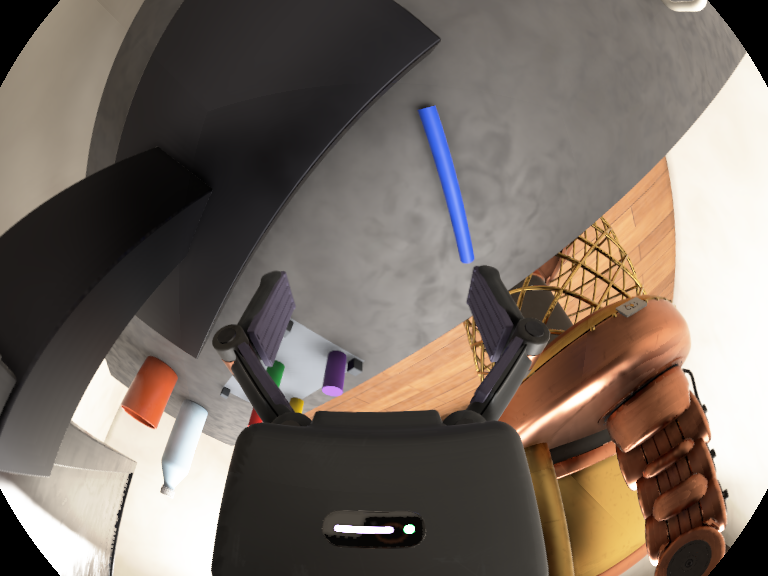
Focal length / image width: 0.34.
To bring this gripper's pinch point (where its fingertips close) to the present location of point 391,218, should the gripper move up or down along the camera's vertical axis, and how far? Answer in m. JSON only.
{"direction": "up", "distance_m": 0.059}

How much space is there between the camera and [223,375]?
391mm

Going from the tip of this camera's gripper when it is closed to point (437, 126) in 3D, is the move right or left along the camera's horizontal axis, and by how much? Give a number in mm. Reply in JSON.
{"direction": "right", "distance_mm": 41}

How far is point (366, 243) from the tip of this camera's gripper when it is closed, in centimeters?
10.9

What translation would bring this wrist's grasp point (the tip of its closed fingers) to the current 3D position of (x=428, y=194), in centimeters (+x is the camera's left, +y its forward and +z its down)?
(-4.0, 7.1, -7.7)

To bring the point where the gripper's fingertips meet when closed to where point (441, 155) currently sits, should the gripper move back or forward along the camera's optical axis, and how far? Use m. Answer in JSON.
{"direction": "forward", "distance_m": 0.038}

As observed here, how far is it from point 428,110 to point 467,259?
0.134 m

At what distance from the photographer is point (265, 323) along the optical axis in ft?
0.340

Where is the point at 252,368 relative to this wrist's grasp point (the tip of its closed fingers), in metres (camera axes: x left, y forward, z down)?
(0.044, -0.056, 0.029)

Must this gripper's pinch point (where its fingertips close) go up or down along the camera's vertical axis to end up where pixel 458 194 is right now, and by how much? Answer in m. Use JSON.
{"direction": "up", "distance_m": 0.074}

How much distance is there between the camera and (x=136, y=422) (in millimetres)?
1419

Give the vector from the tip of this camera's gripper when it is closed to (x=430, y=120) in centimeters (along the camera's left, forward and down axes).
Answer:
(-3.5, 2.2, -11.8)

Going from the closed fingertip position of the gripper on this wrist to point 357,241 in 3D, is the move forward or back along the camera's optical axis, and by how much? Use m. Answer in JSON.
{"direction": "forward", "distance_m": 0.099}

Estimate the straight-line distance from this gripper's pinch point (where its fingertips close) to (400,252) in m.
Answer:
0.112

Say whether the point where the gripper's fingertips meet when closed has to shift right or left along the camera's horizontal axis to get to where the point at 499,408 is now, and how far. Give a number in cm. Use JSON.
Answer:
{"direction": "right", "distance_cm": 4.0}

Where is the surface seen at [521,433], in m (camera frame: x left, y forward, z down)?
(-0.181, 0.273, 0.191)

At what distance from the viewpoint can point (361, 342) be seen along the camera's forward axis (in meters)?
0.321

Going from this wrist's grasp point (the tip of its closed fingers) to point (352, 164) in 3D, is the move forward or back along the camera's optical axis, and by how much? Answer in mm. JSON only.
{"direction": "forward", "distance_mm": 55}
